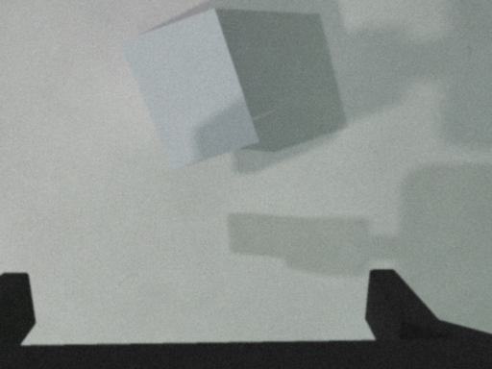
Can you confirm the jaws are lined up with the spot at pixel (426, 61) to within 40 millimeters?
no
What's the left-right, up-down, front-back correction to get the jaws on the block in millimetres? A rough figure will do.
3 millimeters to the left; 53 millimeters up; 23 millimeters forward
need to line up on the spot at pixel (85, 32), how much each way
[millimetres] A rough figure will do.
40 millimeters to the left; 69 millimeters up
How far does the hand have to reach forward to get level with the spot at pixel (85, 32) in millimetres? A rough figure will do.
51 millimeters
